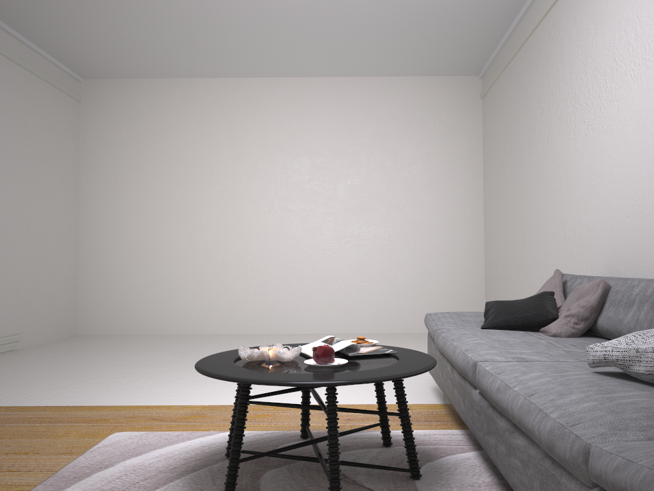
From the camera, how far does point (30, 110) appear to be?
605 centimetres

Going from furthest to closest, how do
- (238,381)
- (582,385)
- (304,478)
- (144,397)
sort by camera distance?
(144,397), (304,478), (238,381), (582,385)

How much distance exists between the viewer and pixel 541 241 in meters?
4.92

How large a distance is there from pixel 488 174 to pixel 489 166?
10cm

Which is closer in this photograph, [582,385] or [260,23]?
[582,385]

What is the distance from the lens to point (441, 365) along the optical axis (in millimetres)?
3137

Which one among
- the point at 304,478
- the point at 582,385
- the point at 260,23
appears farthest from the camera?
the point at 260,23

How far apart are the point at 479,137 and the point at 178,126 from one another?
3789 mm

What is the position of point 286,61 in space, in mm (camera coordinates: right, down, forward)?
(-737, -2147, 6593)

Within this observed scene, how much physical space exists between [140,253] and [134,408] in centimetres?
414

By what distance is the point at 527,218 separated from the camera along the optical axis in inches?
208

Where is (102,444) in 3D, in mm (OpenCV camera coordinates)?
(-1120, 896, 2565)

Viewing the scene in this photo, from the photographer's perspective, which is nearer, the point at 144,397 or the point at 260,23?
the point at 144,397

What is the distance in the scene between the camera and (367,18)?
215 inches

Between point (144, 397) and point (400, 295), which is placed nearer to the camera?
point (144, 397)

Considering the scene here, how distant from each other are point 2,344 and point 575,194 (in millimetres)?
5368

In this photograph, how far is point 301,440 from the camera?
2.60 m

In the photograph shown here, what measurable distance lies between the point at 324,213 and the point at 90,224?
2935 mm

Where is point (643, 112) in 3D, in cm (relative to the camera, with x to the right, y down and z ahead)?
(165, -75, 318)

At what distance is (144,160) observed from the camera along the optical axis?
7102 millimetres

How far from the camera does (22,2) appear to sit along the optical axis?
5.08m

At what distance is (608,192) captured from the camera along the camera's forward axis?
3618 millimetres

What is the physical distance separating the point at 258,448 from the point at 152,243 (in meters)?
5.10
